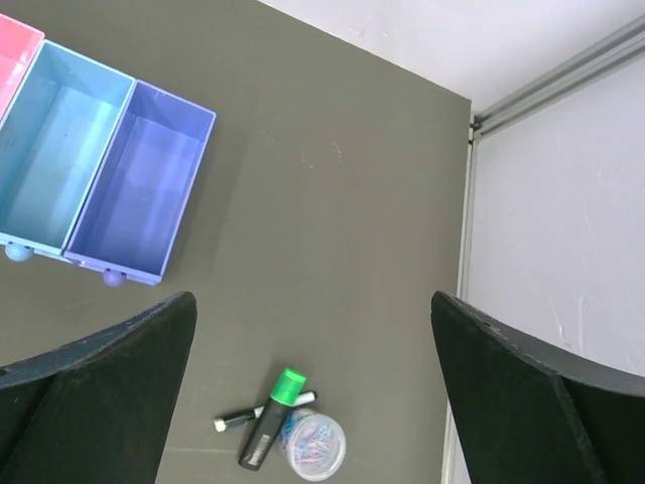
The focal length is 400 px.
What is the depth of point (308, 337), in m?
0.45
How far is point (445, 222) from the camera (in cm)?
55.7
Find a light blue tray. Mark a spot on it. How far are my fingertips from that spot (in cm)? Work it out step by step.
Where the fingertips would meet: at (312, 299), depth ≈ 14.9 cm
Light blue tray: at (63, 113), depth ≈ 38.3 cm
Forward = object depth - fingertip depth = 38.3 - 14.9 = 23.4 cm
Right of the fingertips ≈ -25.0 cm
Down from the fingertips ≈ -14.9 cm
Total distance = sqrt(forward^2 + right^2 + down^2) = sqrt(23.4^2 + (-25.0)^2 + (-14.9)^2) = 37.3 cm
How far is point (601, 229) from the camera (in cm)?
44.0
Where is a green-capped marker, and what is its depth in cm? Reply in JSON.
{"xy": [278, 405], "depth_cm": 39.6}
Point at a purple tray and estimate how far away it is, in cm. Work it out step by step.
Pixel: (124, 234)
Opposite edges: (106, 282), (182, 99)
Size in the image = sqrt((182 - 106)^2 + (282 - 99)^2) = 198 px
Real size ≈ 18.1 cm
Distance from the camera = focal length * real size / size in the image = 400 * 18.1 / 198 = 36.6 cm
